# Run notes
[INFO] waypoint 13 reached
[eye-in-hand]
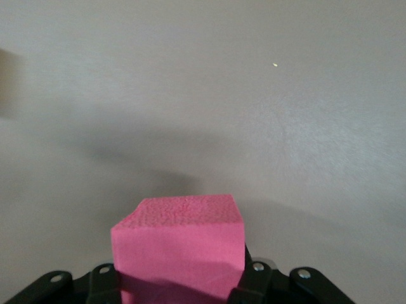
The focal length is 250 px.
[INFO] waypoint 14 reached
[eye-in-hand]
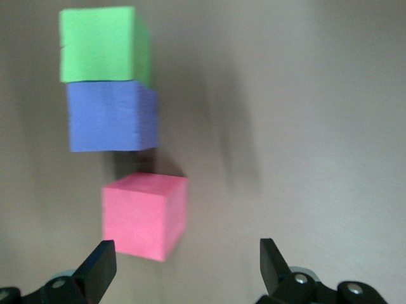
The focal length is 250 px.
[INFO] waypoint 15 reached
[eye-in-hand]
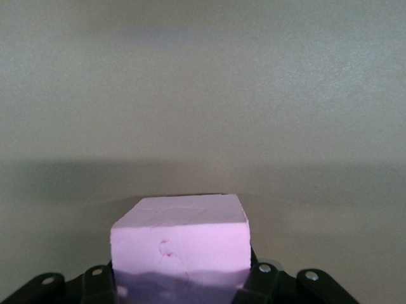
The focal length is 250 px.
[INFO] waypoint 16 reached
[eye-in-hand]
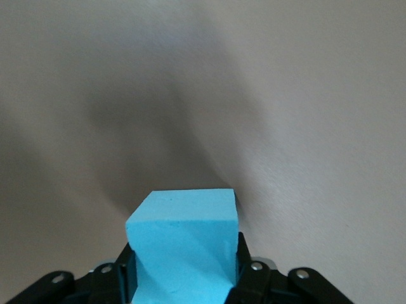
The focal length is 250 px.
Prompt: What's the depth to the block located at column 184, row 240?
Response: 12.9 centimetres.

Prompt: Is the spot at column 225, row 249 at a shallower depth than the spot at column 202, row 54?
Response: Yes.

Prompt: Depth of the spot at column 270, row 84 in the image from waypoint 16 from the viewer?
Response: 17.3 centimetres.

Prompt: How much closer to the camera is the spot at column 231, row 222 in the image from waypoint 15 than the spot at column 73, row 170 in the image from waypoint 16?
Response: 8.1 centimetres.

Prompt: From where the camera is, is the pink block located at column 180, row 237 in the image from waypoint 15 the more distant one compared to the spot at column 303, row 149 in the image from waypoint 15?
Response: No.

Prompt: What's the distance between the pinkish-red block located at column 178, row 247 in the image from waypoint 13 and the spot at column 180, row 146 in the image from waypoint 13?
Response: 12.2 centimetres.

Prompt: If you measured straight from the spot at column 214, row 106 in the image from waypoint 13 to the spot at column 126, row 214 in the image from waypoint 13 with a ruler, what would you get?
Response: 13.6 centimetres.

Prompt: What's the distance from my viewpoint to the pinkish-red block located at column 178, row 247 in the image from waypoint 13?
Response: 12.3 centimetres.

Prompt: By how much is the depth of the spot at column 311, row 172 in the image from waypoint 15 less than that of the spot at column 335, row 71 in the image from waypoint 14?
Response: 3.7 centimetres.

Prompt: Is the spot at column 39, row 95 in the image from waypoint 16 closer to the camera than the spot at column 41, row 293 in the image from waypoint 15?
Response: No.

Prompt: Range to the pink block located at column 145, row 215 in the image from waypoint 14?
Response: 20.2 centimetres.

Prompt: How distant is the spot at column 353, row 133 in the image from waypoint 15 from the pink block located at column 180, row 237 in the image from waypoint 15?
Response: 14.7 centimetres.

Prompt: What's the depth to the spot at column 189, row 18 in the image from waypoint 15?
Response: 17.2 centimetres.

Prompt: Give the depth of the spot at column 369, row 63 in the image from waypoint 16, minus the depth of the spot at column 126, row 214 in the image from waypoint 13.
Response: -7.4 centimetres.

